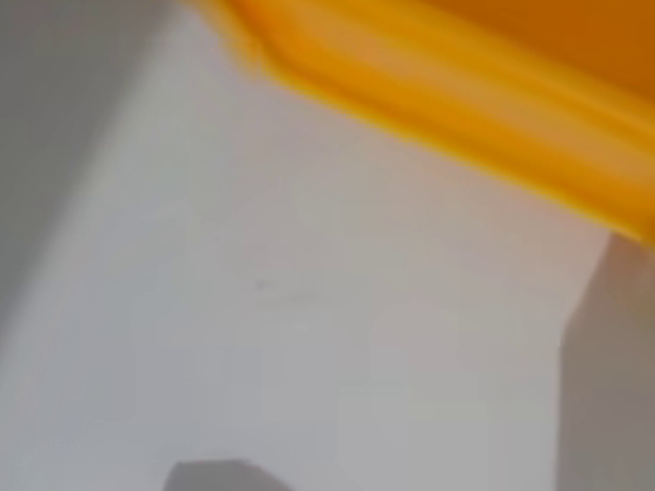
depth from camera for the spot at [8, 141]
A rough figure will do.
226 millimeters.

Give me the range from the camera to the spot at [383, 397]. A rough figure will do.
211 millimeters.

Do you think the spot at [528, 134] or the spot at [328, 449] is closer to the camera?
The spot at [528, 134].

